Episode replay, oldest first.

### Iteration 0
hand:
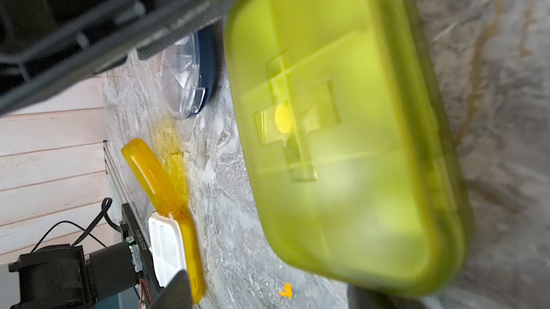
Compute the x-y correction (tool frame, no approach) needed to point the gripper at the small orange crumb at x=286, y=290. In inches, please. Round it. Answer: right 0 inches, down 2 inches

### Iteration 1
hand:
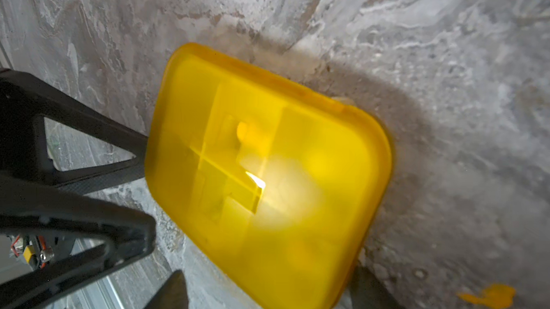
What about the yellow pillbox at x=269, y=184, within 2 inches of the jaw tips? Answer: yep

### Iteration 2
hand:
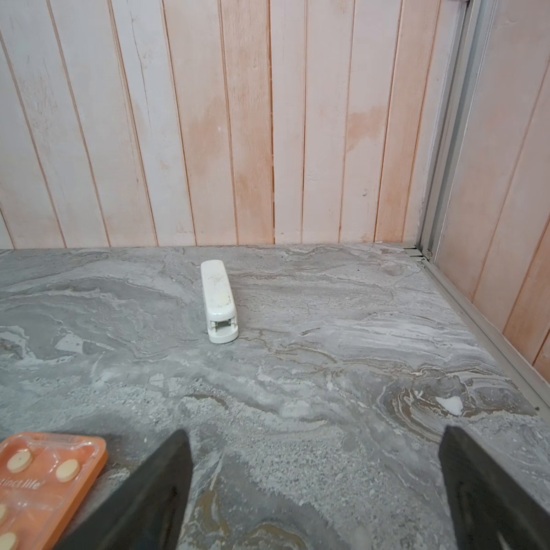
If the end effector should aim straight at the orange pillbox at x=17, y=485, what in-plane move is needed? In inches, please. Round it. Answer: left 7 inches, down 4 inches
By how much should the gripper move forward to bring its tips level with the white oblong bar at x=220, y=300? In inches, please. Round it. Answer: 8 inches
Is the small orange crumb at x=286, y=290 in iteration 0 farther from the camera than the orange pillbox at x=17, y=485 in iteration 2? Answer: nope
